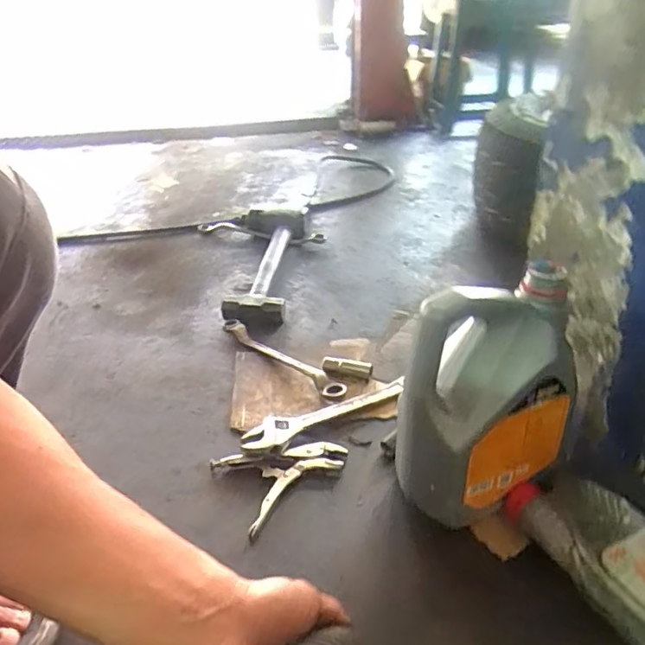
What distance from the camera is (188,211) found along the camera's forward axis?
63.84 inches

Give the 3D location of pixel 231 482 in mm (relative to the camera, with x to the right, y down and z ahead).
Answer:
(-120, 209, 729)

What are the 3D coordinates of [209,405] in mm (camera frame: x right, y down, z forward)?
(-173, 128, 853)

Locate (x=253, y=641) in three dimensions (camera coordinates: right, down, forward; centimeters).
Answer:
(-4.3, 19.9, 34.7)

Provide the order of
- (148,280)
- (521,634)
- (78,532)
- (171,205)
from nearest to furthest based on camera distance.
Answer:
(78,532)
(521,634)
(148,280)
(171,205)

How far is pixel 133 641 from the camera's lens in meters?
0.319

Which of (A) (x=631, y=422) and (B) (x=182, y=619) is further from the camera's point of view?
(A) (x=631, y=422)

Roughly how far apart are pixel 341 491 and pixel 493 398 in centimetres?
23.9

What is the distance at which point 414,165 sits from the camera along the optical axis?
6.001 feet

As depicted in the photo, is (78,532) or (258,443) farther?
(258,443)

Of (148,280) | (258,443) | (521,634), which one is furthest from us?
(148,280)

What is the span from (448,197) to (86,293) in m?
0.979

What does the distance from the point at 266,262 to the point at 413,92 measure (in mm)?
1536

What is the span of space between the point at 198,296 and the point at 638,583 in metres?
0.890

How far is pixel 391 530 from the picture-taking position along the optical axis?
64.5cm

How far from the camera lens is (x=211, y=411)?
0.842m

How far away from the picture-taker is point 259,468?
73.0 cm

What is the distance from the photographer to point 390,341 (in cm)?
95.5

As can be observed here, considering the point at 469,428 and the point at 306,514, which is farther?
the point at 306,514

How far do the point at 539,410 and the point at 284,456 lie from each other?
0.325 meters

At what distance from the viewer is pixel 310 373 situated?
87.9 cm

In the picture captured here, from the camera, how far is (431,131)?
2.112m

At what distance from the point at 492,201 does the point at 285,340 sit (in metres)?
0.584
